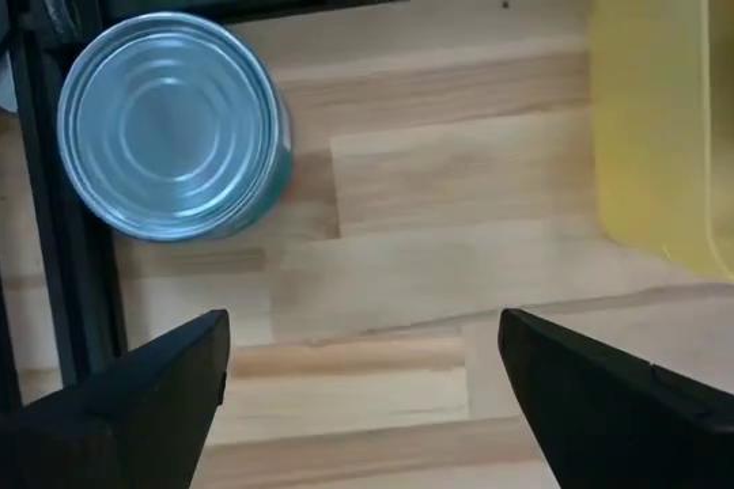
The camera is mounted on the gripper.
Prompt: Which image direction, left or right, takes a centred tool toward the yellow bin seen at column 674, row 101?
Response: Right

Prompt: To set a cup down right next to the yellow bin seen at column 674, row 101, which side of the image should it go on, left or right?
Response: Right

